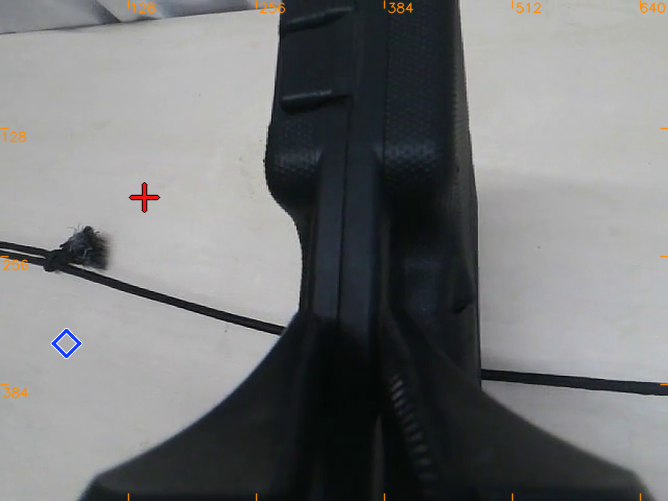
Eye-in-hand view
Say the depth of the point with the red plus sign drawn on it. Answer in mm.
~421 mm.
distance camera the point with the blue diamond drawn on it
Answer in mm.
~409 mm.
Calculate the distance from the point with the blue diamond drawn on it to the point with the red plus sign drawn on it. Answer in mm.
~129 mm.
